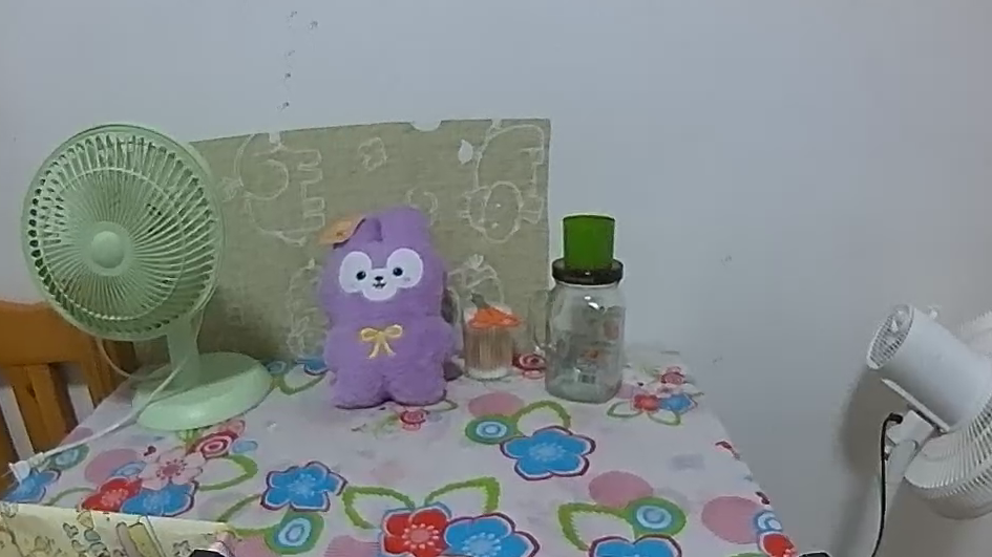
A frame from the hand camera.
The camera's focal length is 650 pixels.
Which is at less depth: the purple plush toy or the green desk fan?
Answer:
the green desk fan
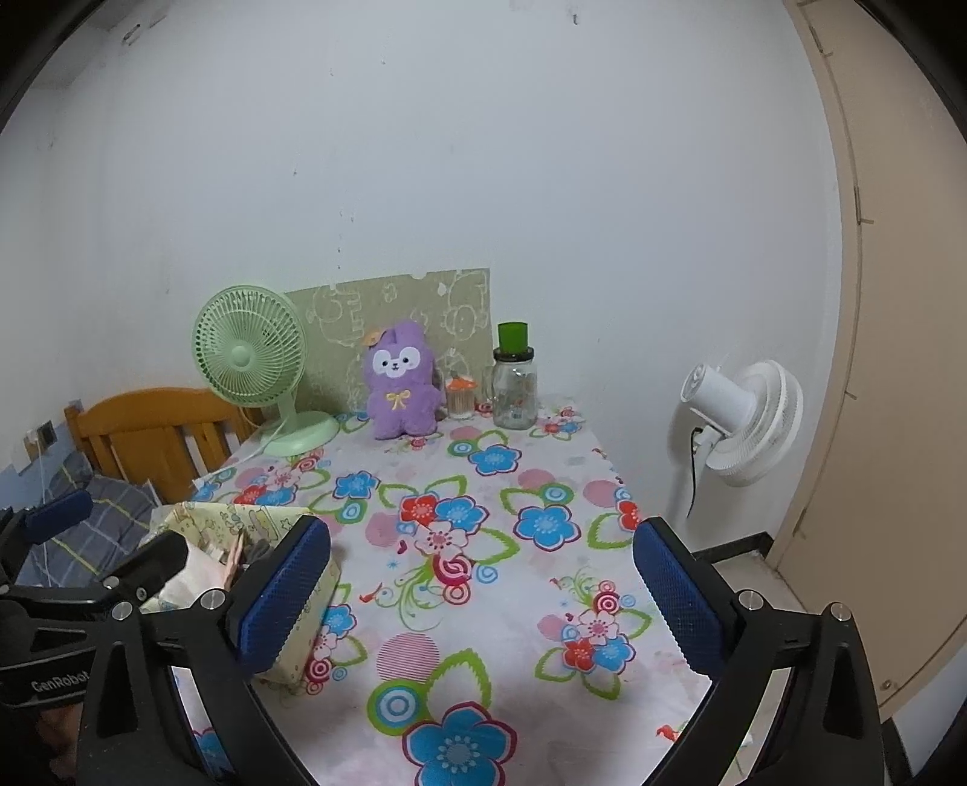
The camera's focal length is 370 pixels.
Which is at less depth: the purple plush toy or the pale yellow fabric box?
Answer:
the pale yellow fabric box
